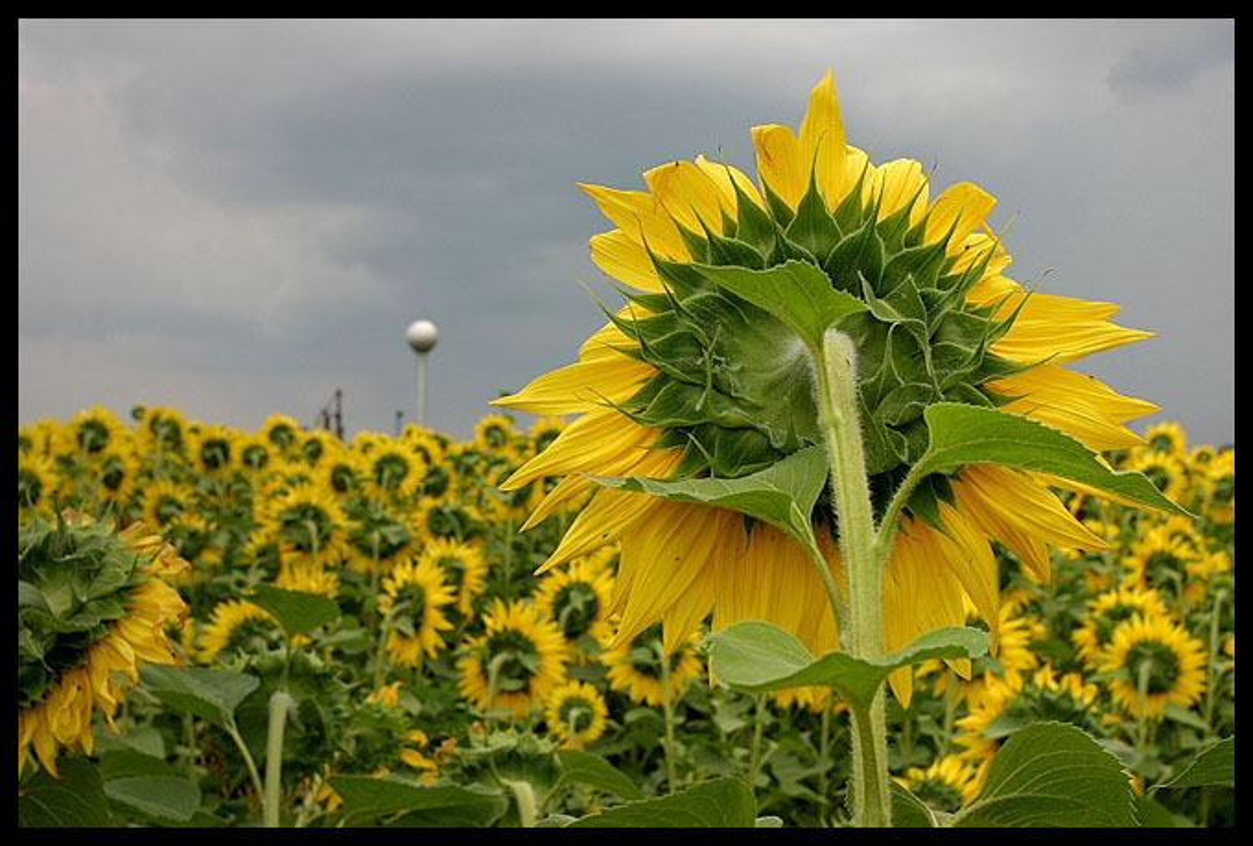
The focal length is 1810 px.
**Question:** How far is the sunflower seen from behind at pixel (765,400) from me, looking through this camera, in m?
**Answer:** It's 0.720 m away.

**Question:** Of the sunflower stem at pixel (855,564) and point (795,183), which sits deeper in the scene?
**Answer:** Point (795,183), it's more distant.

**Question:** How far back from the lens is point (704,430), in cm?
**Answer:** That's 72.8 cm.

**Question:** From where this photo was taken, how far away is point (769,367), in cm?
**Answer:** That's 72.2 cm.

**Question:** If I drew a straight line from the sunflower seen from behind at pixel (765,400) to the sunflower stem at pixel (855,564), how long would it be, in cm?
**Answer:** My estimate is 9.7 cm.

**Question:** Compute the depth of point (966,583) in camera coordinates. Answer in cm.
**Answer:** The camera is 77.6 cm from point (966,583).

